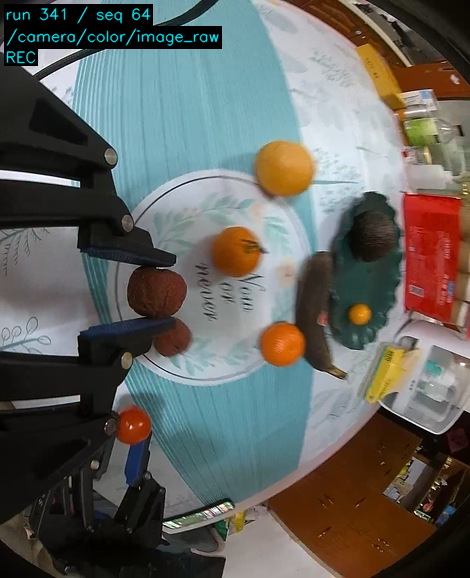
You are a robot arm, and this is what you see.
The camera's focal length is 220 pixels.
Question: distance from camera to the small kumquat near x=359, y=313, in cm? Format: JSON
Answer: {"result_cm": 26.6}

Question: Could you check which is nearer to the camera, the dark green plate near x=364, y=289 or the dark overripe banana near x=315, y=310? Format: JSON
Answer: {"result": "dark overripe banana"}

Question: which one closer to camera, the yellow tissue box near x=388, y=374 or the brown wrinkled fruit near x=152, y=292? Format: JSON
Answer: {"result": "brown wrinkled fruit"}

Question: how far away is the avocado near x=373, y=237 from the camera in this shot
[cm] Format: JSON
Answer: {"result_cm": 21.2}

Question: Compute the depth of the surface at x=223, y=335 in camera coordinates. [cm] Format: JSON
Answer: {"result_cm": 20.4}

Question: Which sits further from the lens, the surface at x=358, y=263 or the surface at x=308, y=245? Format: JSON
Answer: {"result": "surface at x=358, y=263"}

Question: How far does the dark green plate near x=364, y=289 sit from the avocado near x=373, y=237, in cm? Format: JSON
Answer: {"result_cm": 10.8}

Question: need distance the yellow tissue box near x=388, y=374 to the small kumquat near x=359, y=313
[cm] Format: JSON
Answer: {"result_cm": 23.6}

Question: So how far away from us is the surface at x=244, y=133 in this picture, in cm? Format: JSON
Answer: {"result_cm": 16.9}

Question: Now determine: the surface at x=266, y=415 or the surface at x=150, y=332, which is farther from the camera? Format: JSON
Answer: {"result": "surface at x=266, y=415"}

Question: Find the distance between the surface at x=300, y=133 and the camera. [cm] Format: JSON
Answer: {"result_cm": 19.5}

